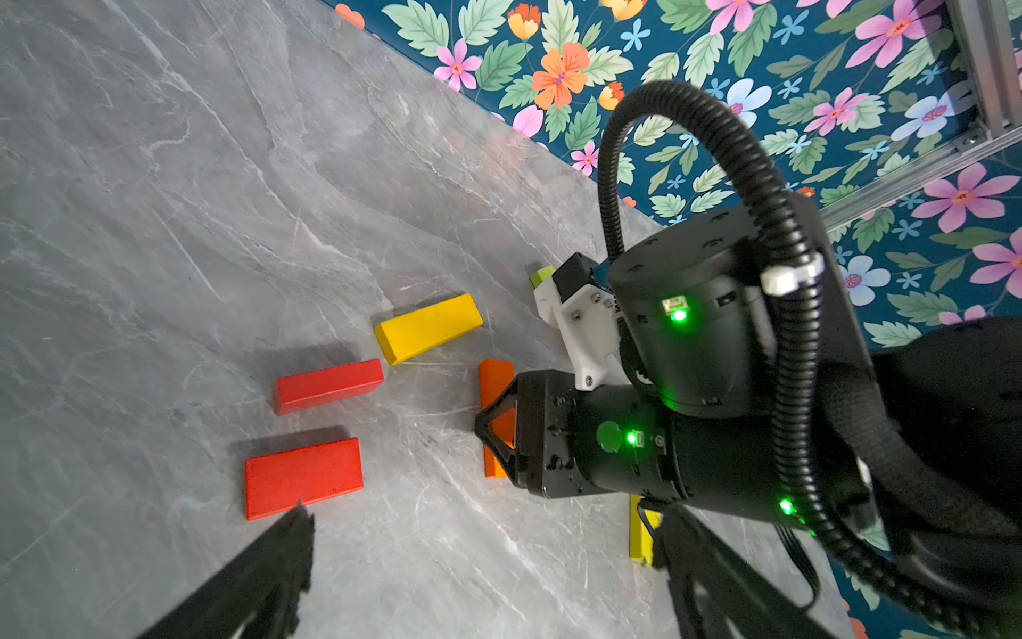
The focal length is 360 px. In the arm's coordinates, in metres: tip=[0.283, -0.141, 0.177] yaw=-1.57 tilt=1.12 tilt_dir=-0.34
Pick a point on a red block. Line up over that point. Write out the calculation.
Red block: pixel (314, 473)
Where the gripper would land: (335, 540)
Offset right in the image ≈ -0.023 m
Offset up in the image ≈ 0.031 m
Image right, in the arm's axes = (cos(yaw), sin(yaw)) = (cos(-1.57), sin(-1.57)) = (0.001, -1.000)
Image up, in the arm's axes = (-sin(yaw), cos(yaw)) = (1.000, 0.001)
Move = offset right × image right + offset up × image up = -0.023 × (0.001, -1.000) + 0.031 × (1.000, 0.001) = (0.031, 0.023) m
New position = tip + move = (0.283, -0.141) + (0.031, 0.023) = (0.314, -0.118) m
Distance to move = √(0.031² + 0.023²) = 0.039 m
Lined up before moving (within 0.02 m)? 0.039 ≥ 0.02, so no
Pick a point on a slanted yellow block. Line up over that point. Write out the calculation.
Slanted yellow block: pixel (640, 542)
Where the gripper would land: (335, 540)
Offset right in the image ≈ 0.268 m
Offset up in the image ≈ 0.001 m
Image right, in the arm's axes = (cos(yaw), sin(yaw)) = (cos(-1.57), sin(-1.57)) = (0.001, -1.000)
Image up, in the arm's axes = (-sin(yaw), cos(yaw)) = (1.000, 0.001)
Move = offset right × image right + offset up × image up = 0.268 × (0.001, -1.000) + 0.001 × (1.000, 0.001) = (0.001, -0.268) m
New position = tip + move = (0.283, -0.141) + (0.001, -0.268) = (0.284, -0.409) m
Distance to move = √(0.001² + (-0.268)²) = 0.268 m
Lined up before moving (within 0.02 m)? 0.268 ≥ 0.02, so no
